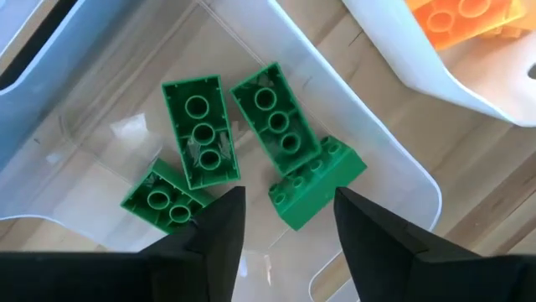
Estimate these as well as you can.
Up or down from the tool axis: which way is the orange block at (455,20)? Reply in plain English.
To aim directly at the orange block at (455,20), the end effector must shift, in its own frame, up.

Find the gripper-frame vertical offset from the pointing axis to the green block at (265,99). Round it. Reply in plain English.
The gripper's vertical error to the green block at (265,99), expressed in its own frame, is 3 centimetres up.

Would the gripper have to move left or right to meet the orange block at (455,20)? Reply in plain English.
To line up with the orange block at (455,20), the gripper must shift right.

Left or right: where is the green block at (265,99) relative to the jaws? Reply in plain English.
Measured against the claw, the green block at (265,99) lies left.

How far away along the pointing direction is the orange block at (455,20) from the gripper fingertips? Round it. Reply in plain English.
To be level with the orange block at (455,20), the gripper must still advance 7 centimetres.

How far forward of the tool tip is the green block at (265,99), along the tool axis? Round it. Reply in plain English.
The gripper's remaining advance to be level with the green block at (265,99) is 6 centimetres.

